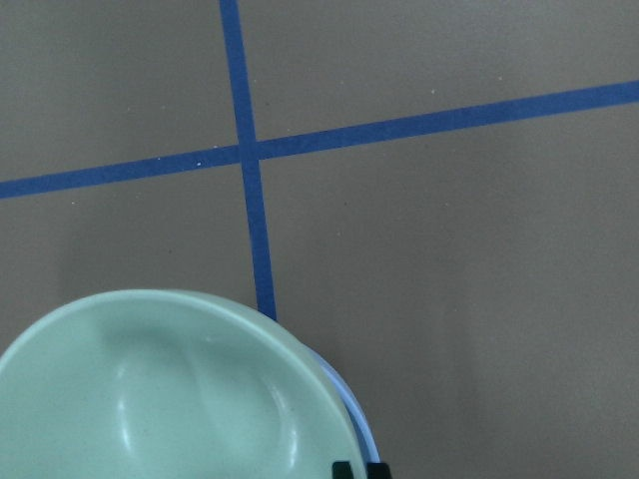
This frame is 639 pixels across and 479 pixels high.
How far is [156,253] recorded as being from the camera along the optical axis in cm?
25.7

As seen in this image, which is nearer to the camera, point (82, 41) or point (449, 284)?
point (449, 284)

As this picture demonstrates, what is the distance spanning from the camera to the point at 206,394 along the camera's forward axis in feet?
0.653

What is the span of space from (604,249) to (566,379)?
65mm

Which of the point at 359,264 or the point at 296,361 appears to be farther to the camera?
the point at 359,264

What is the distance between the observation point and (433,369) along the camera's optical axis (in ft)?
0.762

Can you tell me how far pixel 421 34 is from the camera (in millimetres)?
230

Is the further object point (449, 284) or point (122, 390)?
point (449, 284)

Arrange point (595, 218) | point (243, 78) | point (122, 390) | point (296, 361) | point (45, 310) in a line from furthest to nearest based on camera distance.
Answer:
point (45, 310)
point (243, 78)
point (595, 218)
point (122, 390)
point (296, 361)

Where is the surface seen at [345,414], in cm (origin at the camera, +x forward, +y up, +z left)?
(17.0, -6.5, -1.0)

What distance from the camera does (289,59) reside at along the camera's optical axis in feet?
0.793

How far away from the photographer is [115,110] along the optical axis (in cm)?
26.0

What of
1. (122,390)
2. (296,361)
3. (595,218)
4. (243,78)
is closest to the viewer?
(296,361)

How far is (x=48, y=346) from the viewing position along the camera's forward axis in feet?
0.582

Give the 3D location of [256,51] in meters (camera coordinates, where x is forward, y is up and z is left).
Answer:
(0.245, 0.099, 0.034)

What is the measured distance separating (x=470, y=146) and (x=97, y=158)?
20.4cm

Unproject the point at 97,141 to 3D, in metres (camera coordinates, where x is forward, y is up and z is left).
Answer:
(0.262, 0.055, 0.127)

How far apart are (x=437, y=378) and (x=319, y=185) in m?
0.116

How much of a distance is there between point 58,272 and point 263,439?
0.527 feet

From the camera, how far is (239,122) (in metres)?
0.247

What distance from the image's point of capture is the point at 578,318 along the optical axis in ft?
0.722

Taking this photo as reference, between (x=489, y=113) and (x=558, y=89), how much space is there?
0.033 metres
